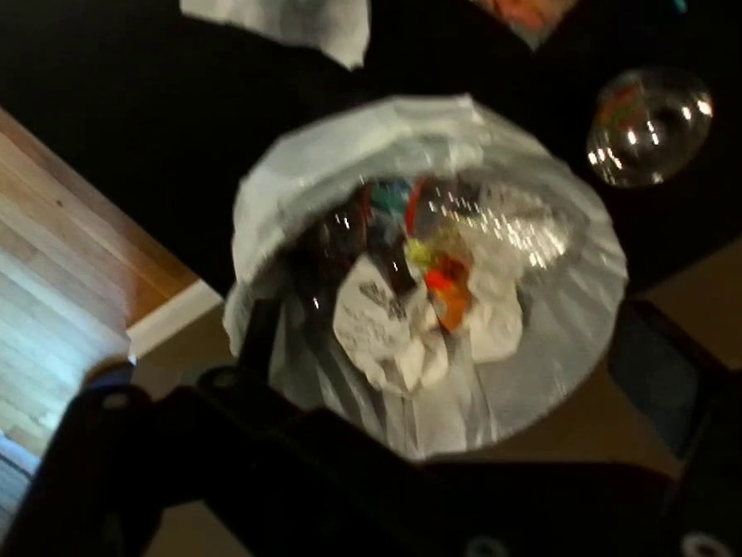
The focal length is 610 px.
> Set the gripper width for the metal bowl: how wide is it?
roughly 4.6 inches
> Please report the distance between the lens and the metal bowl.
roughly 24.4 inches
